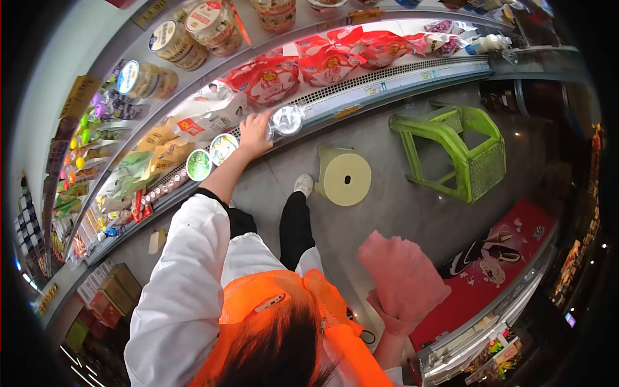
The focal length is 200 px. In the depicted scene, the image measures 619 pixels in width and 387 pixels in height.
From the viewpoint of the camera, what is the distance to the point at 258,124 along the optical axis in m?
0.47

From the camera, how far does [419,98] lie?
1.02 metres

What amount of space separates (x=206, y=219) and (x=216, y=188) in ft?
0.31

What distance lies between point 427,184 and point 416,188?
251 millimetres

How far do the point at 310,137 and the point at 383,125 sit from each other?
427 mm

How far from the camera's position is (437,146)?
3.582ft

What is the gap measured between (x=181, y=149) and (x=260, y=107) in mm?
320

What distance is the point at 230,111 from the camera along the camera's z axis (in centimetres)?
54.7

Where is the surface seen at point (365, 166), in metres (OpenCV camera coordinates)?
(0.247, -0.123, 0.893)

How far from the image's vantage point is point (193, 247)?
0.20 m

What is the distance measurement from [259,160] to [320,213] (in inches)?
18.94

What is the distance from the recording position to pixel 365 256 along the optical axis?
37.4 centimetres

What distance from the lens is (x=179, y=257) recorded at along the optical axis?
17.7cm

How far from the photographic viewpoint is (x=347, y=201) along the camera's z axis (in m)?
0.95

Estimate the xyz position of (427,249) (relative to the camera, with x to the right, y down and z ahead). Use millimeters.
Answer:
(957, 473, 1404)

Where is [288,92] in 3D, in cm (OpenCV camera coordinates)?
(-8.5, -35.6, 63.6)

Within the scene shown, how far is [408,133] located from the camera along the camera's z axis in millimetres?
908
